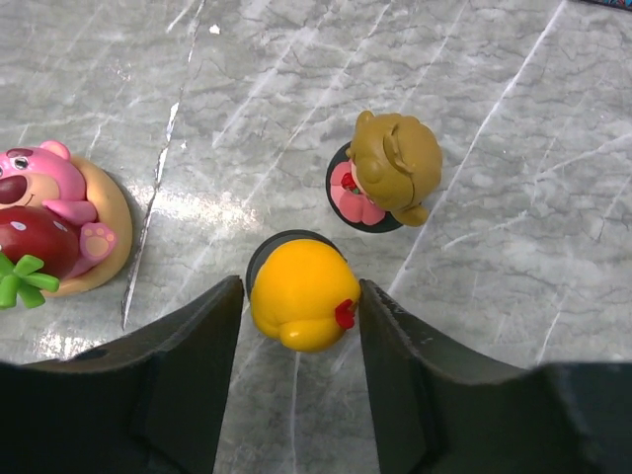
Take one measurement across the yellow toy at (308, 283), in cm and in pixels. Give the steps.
Physical span ≈ 3.8 cm
Endpoints: (261, 331), (339, 253)
Span in pixels = sqrt((339 - 261)^2 + (331 - 253)^2) = 110 px
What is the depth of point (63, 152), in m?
0.15
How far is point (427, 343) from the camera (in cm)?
8.5
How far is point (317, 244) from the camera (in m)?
0.14
